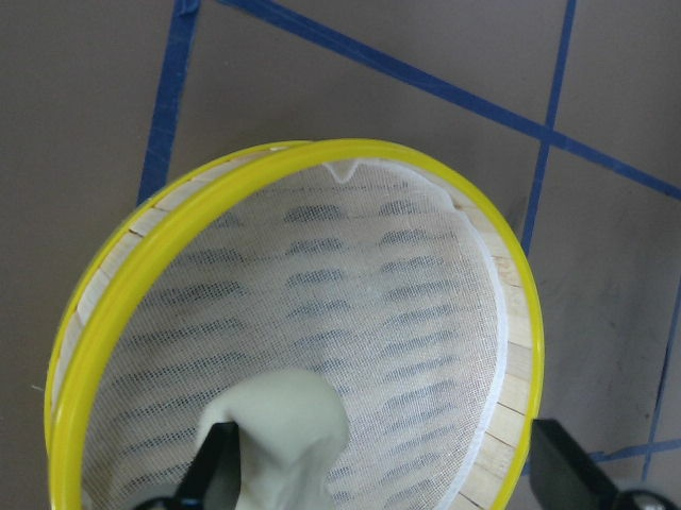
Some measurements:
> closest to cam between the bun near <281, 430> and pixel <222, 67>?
the bun near <281, 430>
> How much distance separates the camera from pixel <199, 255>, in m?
about 0.199 m
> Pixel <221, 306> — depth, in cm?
about 20.7 cm
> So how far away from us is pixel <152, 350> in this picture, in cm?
about 19.2 cm
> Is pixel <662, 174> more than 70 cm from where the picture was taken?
nope
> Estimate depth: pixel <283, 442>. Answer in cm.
about 16.7 cm
